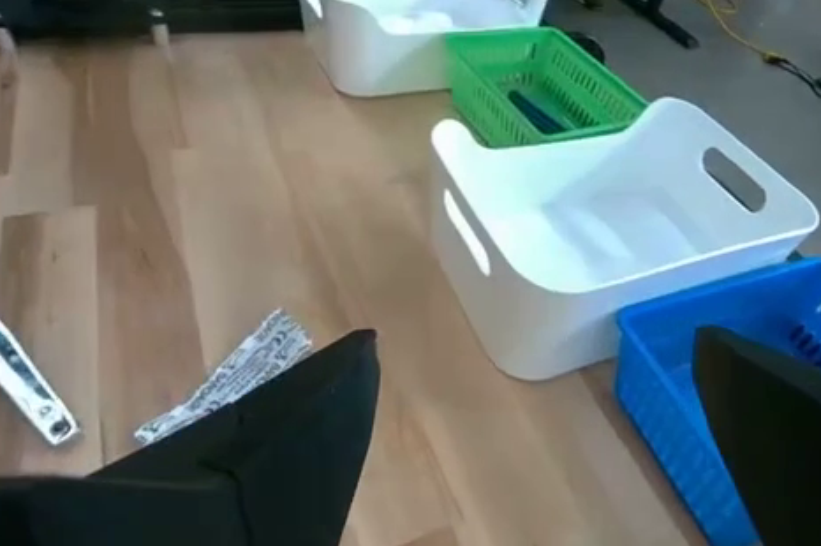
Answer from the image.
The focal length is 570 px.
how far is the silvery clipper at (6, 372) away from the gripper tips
approx. 10 inches
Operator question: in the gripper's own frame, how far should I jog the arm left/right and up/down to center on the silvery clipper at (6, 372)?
9 inches left; 3 inches down
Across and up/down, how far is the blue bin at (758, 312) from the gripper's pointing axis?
6 inches right; 4 inches down
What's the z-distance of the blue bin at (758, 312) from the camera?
approx. 13 inches
